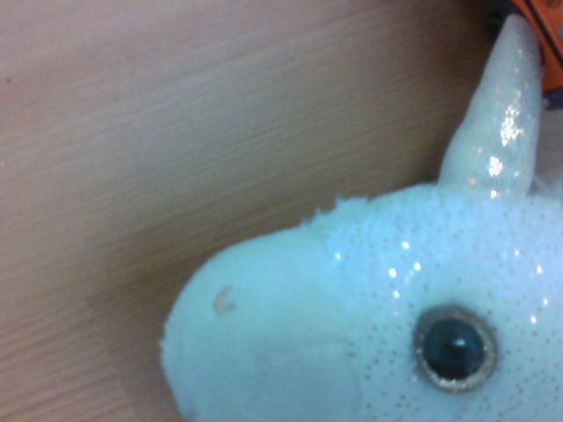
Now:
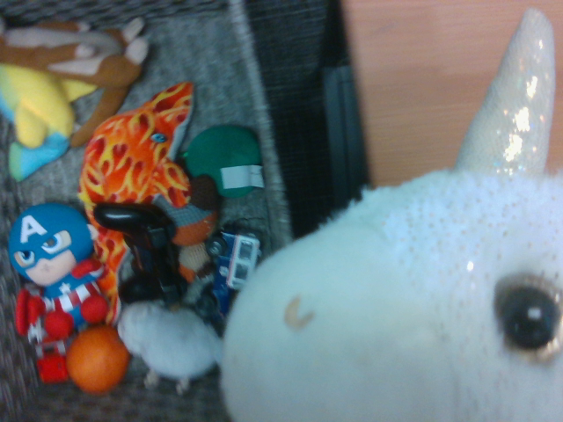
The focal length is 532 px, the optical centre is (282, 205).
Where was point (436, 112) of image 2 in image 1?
out of view
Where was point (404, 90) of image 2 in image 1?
out of view
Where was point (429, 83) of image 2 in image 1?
out of view
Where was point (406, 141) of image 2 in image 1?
out of view
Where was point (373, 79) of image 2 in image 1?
out of view
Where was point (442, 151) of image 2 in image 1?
out of view
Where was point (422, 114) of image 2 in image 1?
out of view
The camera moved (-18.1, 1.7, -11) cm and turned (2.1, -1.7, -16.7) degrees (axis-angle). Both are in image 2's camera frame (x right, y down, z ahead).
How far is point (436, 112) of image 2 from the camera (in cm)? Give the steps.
In image 1: out of view, so can't triangulate
Depth by eye ≈ 27.1 cm
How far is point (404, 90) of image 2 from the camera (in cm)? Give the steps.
In image 1: out of view, so can't triangulate
Depth by eye ≈ 27.2 cm
